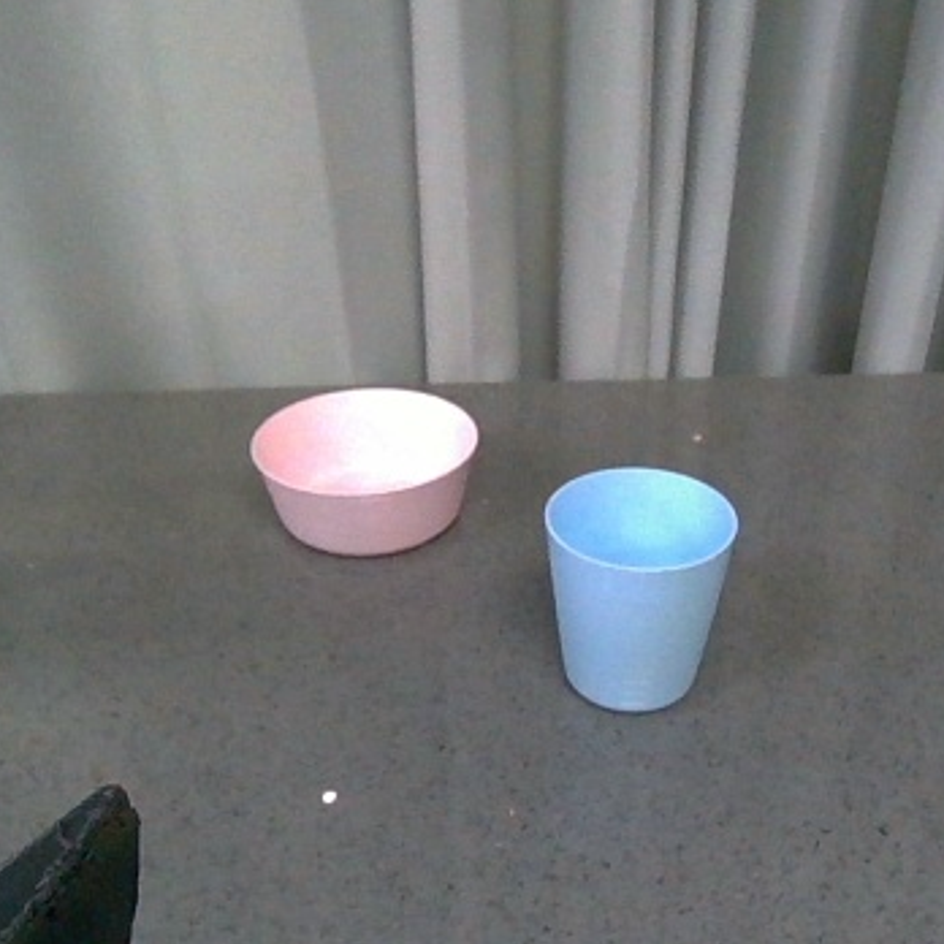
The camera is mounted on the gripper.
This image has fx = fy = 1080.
In the real world, how wide is the pink bowl located at <362, 467>, in centimeters? Just the number.
11.2
